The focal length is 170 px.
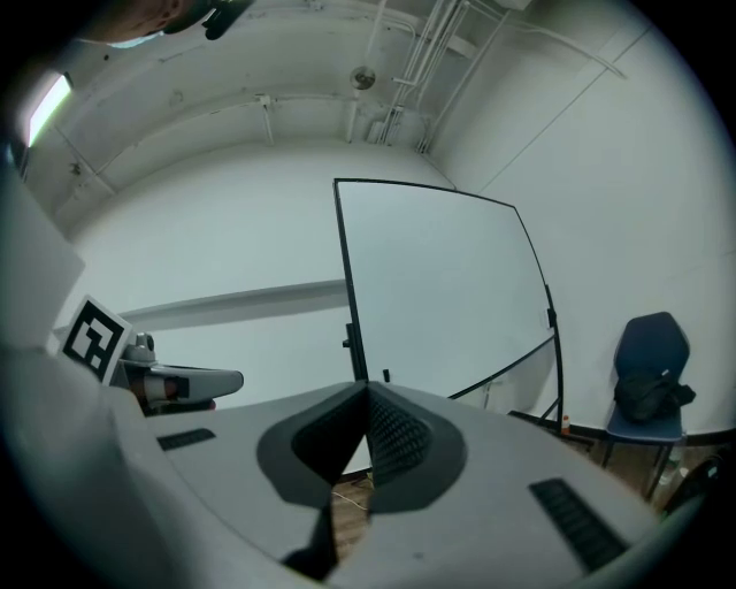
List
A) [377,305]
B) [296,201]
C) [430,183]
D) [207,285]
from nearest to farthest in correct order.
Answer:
[377,305], [207,285], [296,201], [430,183]

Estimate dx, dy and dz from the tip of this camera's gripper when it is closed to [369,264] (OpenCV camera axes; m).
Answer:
(0.009, -0.150, 0.460)

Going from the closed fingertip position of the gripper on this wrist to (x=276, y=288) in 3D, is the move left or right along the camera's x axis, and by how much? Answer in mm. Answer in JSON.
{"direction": "left", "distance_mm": 567}

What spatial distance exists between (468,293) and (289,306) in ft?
3.470

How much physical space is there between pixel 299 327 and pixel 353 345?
2.439 feet

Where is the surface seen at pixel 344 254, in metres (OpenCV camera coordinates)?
(-0.080, -0.125, 0.549)

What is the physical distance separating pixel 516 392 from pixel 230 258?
2.321 metres

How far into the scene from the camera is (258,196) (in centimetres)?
108.4

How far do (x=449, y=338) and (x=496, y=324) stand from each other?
28.4 centimetres

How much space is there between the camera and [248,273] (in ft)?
3.061

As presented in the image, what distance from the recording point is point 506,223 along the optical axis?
0.882 meters

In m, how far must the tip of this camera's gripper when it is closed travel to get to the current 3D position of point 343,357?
1.096

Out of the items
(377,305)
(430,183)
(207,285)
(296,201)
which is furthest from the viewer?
(430,183)

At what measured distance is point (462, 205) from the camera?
2.602 ft

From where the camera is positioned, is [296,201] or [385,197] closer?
[385,197]

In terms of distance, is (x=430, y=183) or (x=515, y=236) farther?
(x=430, y=183)

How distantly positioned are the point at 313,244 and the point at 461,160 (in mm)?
1764

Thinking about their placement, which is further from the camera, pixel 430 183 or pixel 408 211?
pixel 430 183

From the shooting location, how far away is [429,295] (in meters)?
0.601

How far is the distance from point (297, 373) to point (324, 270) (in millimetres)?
685

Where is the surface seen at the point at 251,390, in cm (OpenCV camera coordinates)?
(-74.5, 61.4, 89.1)

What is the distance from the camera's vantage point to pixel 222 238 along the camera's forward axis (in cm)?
93.5

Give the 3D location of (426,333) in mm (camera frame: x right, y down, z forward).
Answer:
(191, 133, 561)

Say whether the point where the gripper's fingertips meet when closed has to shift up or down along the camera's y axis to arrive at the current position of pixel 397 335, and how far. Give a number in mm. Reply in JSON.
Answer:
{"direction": "down", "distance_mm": 78}

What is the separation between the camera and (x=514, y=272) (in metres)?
0.781

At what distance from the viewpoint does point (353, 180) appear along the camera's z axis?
0.651m

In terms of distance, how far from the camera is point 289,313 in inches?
43.44
